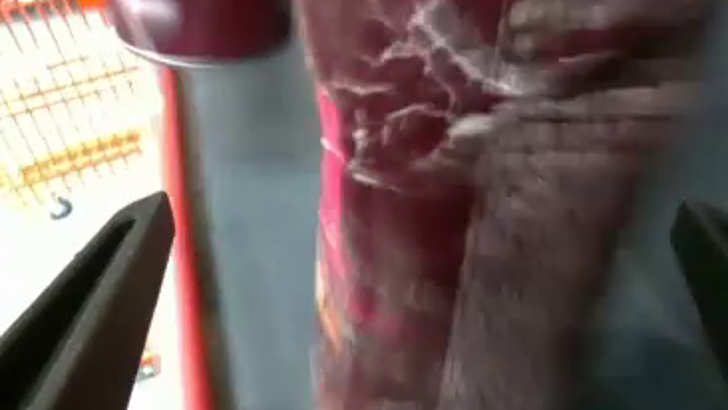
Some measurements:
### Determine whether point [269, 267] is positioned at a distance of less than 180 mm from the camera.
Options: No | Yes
No

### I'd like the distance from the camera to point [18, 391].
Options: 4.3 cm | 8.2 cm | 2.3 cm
8.2 cm

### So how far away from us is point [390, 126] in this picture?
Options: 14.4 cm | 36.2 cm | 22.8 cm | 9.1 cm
9.1 cm

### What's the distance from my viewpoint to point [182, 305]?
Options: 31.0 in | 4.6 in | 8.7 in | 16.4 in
8.7 in

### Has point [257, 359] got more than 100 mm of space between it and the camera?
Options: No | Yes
Yes

